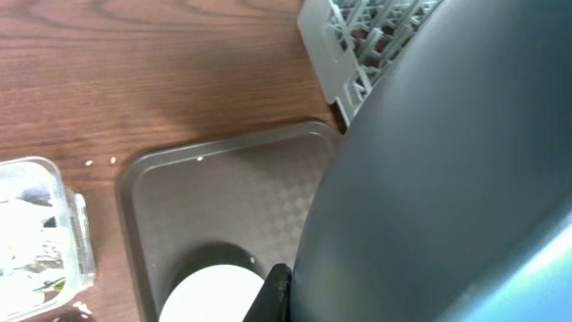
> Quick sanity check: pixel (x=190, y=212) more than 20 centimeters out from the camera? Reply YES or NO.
YES
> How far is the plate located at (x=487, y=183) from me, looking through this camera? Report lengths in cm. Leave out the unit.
4.2
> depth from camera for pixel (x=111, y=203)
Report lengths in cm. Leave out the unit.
39.7
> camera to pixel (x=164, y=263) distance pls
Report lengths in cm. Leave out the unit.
38.9
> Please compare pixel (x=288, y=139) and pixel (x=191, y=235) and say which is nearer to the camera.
pixel (x=191, y=235)
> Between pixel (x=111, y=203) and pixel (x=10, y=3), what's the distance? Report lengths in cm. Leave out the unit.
29.5
